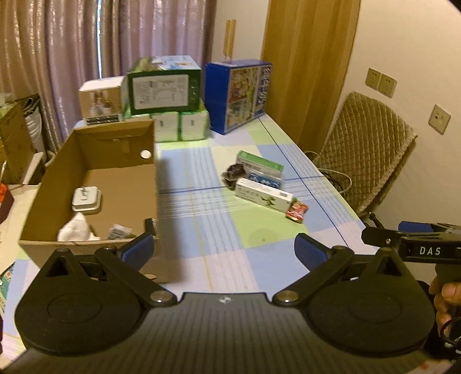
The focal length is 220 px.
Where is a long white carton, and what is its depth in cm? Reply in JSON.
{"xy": [268, 196], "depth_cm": 45.9}
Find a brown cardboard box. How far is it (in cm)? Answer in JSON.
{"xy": [101, 156], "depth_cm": 48.6}
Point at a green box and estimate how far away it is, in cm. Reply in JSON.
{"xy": [165, 83], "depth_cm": 52.4}
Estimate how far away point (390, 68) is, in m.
0.638
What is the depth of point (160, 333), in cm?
4.3
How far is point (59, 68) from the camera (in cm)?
105.3
